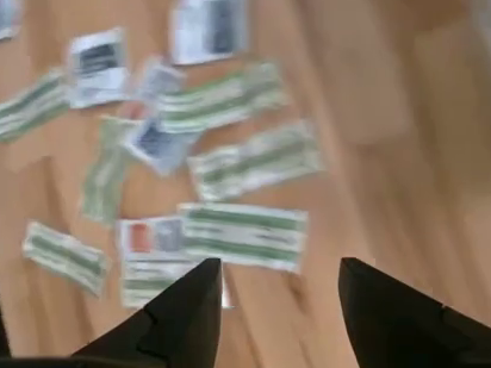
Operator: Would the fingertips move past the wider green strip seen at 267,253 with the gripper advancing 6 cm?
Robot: no
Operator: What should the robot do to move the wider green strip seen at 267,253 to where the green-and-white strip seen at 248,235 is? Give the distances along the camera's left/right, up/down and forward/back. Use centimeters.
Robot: 1.2 cm left, 1.1 cm up and 0.4 cm forward
